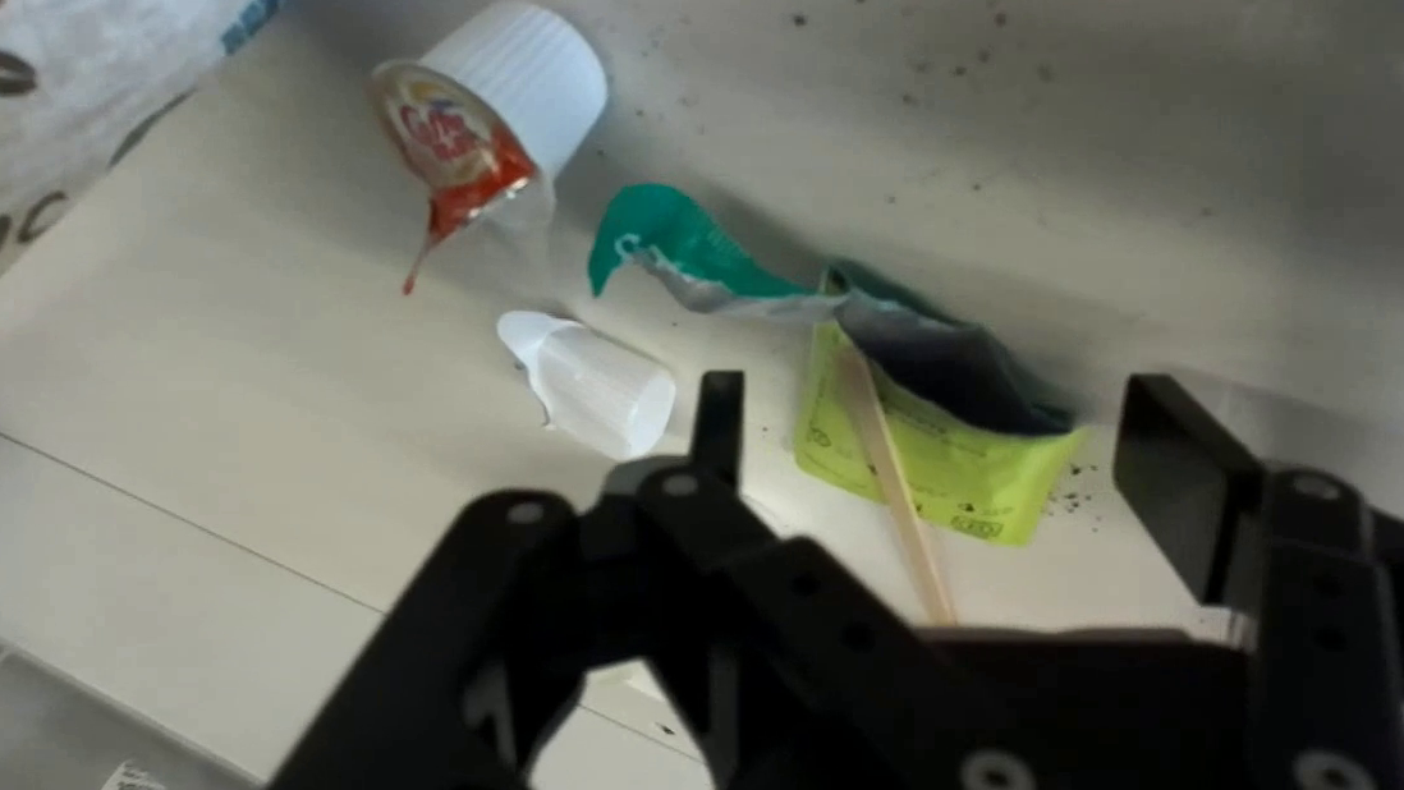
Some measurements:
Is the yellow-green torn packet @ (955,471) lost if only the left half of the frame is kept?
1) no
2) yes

2)

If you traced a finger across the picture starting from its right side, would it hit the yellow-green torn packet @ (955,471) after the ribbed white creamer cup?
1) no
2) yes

1)

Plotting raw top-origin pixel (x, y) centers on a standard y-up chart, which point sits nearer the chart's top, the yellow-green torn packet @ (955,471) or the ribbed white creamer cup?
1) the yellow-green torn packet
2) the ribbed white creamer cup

1)

